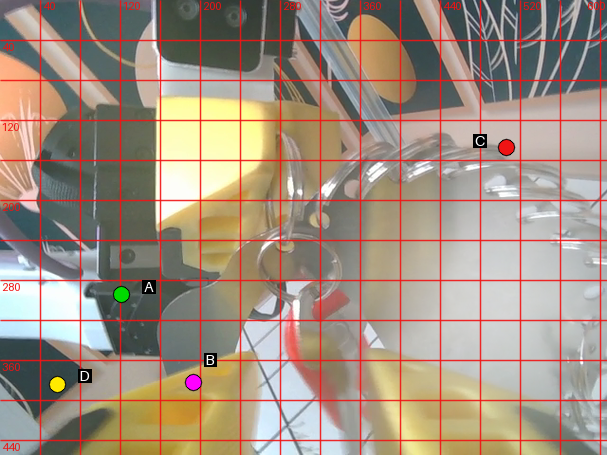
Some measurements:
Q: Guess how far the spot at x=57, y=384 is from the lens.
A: 71.2 cm
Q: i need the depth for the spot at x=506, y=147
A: 59.6 cm
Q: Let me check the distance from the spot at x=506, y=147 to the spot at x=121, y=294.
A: 59.6 cm
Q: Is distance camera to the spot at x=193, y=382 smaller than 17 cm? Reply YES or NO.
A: YES
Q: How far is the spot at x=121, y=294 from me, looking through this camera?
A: 23.2 cm
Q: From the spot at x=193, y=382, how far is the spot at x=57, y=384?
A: 82.4 cm
